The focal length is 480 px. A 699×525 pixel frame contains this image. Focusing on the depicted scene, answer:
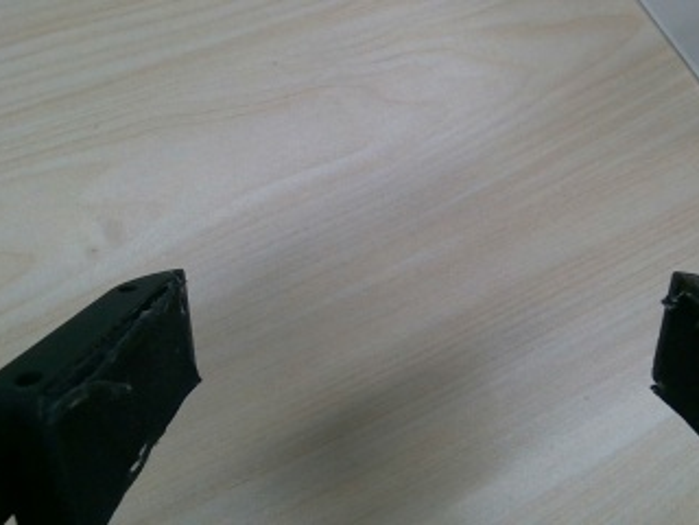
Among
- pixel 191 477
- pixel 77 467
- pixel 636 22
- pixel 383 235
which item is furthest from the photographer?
pixel 636 22

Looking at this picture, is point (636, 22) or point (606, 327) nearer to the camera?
point (606, 327)

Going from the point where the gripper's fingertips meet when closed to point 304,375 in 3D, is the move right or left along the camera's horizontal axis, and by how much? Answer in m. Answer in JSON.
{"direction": "left", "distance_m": 0.030}

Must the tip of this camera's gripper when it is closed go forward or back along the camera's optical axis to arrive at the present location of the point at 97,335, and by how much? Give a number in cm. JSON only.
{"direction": "back", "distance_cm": 4.2}

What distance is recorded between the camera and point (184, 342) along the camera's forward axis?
9.0cm

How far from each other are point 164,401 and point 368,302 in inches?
3.07

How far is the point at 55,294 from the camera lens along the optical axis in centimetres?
15.1

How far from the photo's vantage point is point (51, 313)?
0.149 m

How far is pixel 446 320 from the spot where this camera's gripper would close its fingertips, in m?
0.042

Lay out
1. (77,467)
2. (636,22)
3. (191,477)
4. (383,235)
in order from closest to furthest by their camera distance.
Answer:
(77,467) < (191,477) < (383,235) < (636,22)

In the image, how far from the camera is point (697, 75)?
0.587ft

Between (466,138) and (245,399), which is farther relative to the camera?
(466,138)

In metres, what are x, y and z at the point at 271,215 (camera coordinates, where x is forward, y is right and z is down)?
(0.159, -0.025, -0.016)

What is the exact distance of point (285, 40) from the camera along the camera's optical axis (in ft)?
0.586

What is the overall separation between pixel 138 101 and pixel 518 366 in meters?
0.157

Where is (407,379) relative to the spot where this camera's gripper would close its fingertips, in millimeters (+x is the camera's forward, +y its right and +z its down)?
(32, 1, 28)

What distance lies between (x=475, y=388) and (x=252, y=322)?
0.236 feet

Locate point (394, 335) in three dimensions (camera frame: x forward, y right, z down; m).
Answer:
(0.149, 0.014, 0.023)

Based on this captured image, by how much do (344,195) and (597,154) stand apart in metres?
0.095

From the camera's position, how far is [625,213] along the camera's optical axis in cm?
16.2

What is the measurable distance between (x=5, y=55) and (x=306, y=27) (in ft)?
0.348

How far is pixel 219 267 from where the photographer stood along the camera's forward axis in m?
0.154

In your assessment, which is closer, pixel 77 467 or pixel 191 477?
pixel 77 467

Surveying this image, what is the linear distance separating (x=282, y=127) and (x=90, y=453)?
0.413 ft

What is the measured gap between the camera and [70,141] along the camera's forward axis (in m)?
0.165

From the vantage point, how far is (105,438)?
69 mm

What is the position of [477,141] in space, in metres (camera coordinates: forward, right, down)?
(0.169, 0.046, -0.044)
